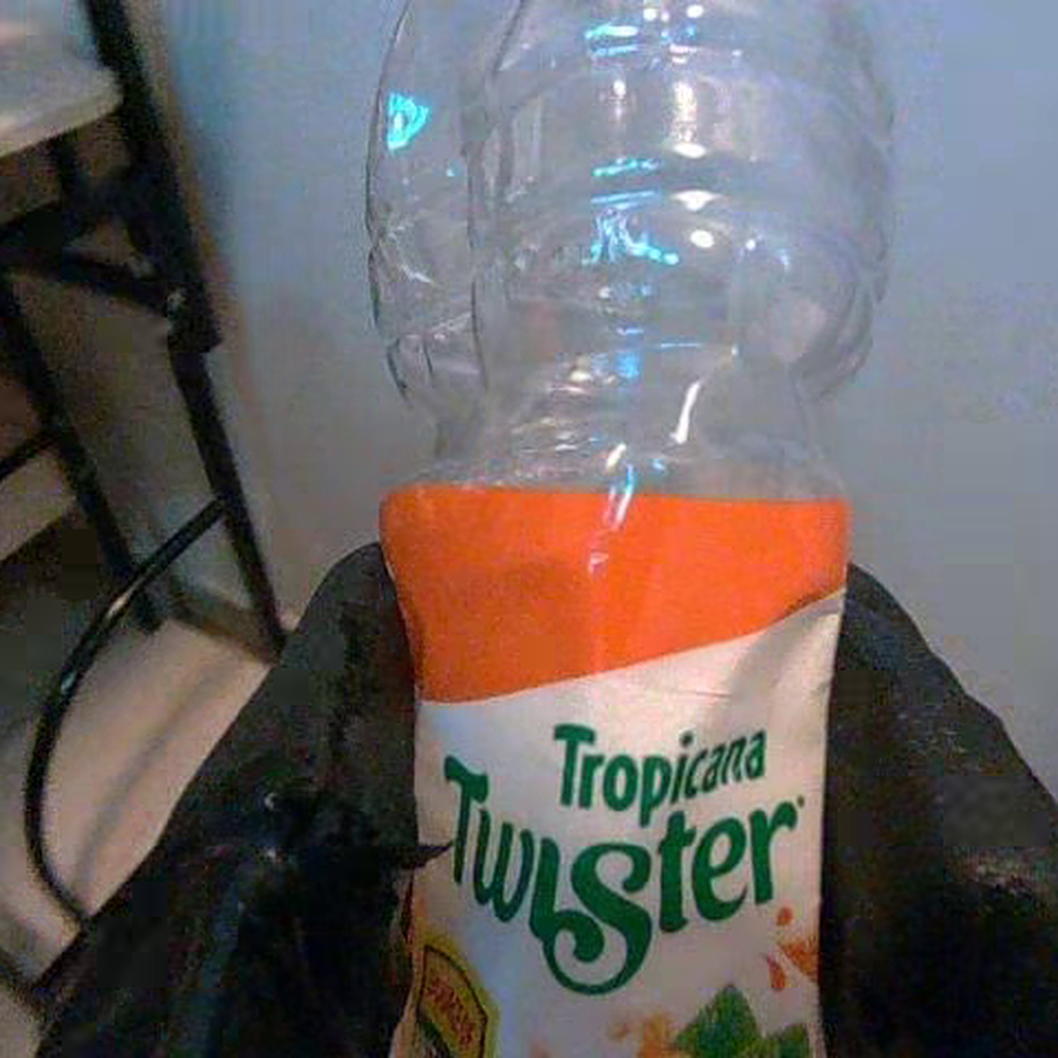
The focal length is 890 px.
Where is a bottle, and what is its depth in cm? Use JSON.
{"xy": [616, 549], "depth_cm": 6.2}
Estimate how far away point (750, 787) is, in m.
0.06
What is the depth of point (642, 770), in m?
0.06
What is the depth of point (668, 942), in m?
0.06
